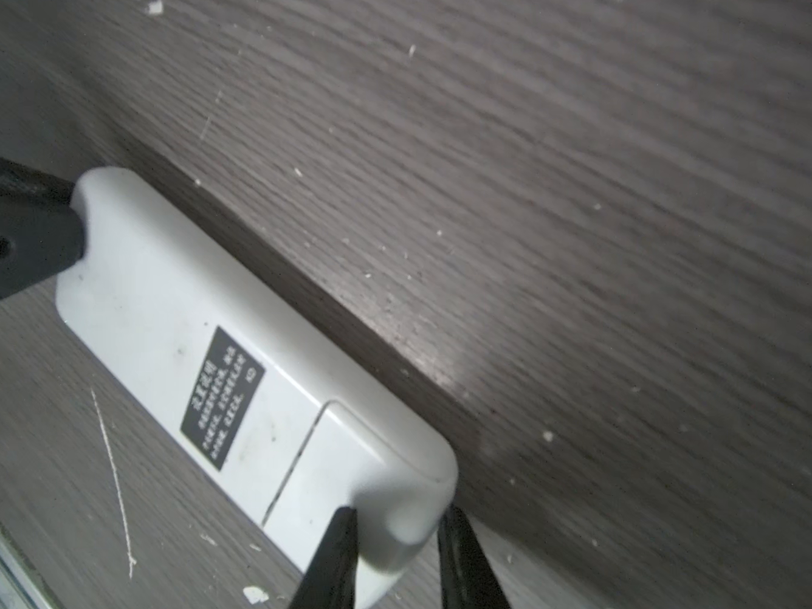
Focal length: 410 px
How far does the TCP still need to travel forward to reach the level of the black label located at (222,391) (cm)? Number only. 2.2
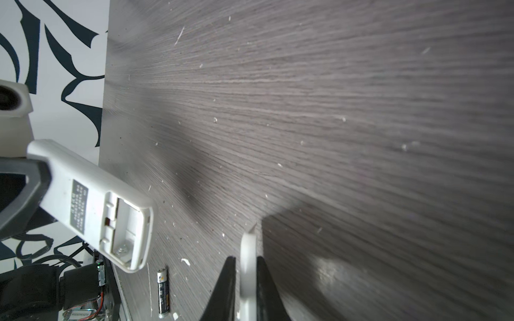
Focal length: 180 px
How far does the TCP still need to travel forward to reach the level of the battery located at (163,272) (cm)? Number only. 6.3
